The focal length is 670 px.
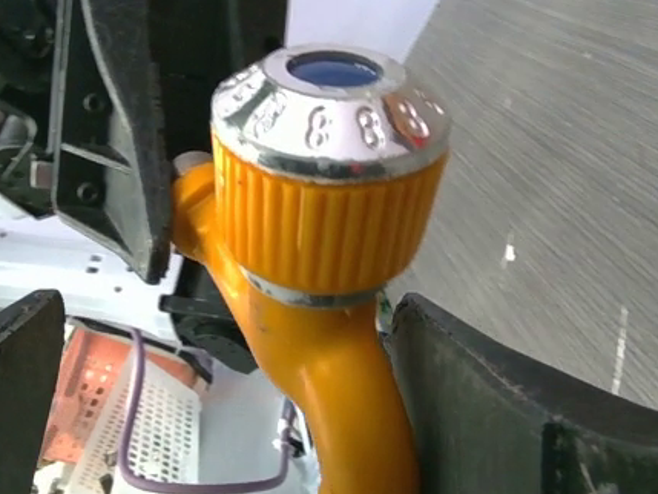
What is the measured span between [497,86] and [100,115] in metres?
0.359

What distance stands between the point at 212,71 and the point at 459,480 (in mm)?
159

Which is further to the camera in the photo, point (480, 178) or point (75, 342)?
point (75, 342)

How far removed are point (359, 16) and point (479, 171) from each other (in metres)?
0.329

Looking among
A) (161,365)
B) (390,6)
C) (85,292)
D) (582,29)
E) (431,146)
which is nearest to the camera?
(431,146)

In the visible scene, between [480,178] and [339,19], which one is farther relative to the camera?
[339,19]

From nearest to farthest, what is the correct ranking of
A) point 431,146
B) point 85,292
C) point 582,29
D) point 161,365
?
point 431,146 → point 582,29 → point 85,292 → point 161,365

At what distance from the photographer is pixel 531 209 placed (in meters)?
0.410

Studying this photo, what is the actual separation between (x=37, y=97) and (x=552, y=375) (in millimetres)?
274

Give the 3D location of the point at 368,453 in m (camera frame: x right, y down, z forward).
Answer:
(0.006, 0.034, 0.114)

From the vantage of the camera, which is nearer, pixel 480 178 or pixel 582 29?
pixel 582 29

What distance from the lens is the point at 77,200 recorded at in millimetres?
204

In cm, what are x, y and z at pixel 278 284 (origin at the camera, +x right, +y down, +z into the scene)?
(-0.9, 0.6, 11.1)

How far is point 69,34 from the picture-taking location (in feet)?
0.648

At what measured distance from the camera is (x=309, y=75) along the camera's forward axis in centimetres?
10.6

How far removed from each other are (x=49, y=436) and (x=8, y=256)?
21.55 inches

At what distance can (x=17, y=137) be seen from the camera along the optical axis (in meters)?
0.321

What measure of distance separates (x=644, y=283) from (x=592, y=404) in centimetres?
25.5

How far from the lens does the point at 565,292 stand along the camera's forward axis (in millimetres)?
362

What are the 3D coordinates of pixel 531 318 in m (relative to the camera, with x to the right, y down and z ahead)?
(0.107, 0.038, 0.376)

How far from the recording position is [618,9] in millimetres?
405

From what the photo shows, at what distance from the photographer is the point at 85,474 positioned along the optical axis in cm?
93.4

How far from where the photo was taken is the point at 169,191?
6.60 inches
